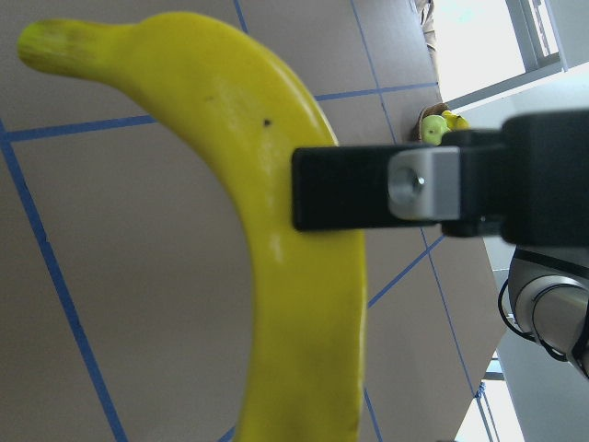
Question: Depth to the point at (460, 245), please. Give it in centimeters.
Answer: about 120.1 cm

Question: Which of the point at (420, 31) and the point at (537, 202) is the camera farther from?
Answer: the point at (420, 31)

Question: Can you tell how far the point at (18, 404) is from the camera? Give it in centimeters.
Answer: about 37.3 cm

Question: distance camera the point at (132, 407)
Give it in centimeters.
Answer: about 44.6 cm

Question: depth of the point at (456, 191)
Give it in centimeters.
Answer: about 10.1 cm

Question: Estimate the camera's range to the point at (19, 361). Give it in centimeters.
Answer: about 37.9 cm

